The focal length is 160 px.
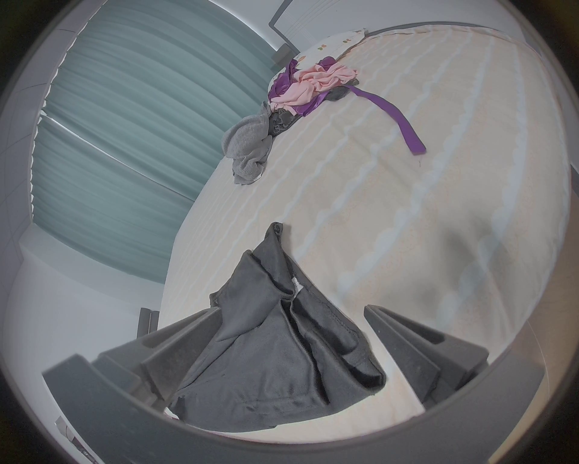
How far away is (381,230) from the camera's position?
13.4cm

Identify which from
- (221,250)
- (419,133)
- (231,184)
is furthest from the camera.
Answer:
(231,184)

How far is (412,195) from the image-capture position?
12.3cm

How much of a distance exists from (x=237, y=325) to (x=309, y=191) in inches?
8.67

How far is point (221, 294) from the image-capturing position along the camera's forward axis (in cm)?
25.2

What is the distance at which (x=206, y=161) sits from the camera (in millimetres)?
1361

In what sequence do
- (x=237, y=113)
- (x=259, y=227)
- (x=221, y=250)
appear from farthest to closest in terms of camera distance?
(x=237, y=113), (x=221, y=250), (x=259, y=227)

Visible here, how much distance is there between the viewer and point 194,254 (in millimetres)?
547

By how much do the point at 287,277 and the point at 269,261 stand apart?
0.039m

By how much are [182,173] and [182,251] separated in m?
1.014

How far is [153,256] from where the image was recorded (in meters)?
1.703

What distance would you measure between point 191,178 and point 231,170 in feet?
3.490

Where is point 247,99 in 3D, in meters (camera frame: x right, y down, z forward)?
(-0.391, -1.227, 1.155)

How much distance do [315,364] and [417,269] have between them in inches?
4.70

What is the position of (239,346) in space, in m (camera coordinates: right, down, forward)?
(-0.068, 0.157, 0.181)

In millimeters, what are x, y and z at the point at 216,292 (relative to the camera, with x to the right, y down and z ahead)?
(-135, 112, 265)

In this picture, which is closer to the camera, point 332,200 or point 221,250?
point 332,200

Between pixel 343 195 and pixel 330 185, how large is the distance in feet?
0.097

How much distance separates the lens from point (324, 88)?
0.318 metres

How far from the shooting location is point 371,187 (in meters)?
0.157

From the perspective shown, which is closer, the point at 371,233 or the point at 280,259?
the point at 371,233

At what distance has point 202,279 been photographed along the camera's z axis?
393mm

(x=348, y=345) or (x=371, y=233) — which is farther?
(x=371, y=233)
